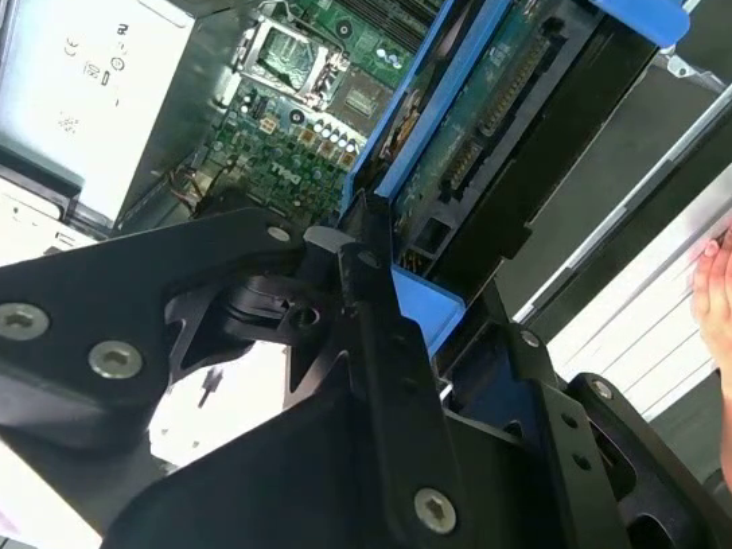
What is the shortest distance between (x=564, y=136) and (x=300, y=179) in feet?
1.158

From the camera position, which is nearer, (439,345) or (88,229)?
(439,345)

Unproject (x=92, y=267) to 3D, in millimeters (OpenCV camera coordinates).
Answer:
(-40, -1, 79)

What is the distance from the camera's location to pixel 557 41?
4.22 inches

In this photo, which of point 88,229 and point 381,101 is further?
point 381,101

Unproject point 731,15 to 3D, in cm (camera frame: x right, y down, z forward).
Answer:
(22.0, -15.6, 31.2)

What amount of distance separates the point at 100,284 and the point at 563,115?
9.4 cm

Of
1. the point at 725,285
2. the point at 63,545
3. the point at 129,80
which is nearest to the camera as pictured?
the point at 63,545

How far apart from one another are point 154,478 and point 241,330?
0.041m

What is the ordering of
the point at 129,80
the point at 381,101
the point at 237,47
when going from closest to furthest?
the point at 129,80 < the point at 237,47 < the point at 381,101

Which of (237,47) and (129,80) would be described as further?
(237,47)

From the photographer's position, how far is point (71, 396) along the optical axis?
0.061 metres

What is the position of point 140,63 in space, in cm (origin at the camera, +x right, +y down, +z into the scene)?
(-11.4, -10.7, 27.4)

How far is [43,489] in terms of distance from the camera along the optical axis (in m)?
0.061

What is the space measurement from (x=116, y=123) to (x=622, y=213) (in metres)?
0.278

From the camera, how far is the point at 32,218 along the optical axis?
0.310 meters

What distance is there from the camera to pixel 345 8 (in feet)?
1.250

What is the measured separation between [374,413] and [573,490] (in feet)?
0.104

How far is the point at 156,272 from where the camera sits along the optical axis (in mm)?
84

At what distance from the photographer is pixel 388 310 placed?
9.6 centimetres

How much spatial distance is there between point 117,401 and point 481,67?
0.360ft

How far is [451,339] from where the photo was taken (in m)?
0.135

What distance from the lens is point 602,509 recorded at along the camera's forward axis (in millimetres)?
75
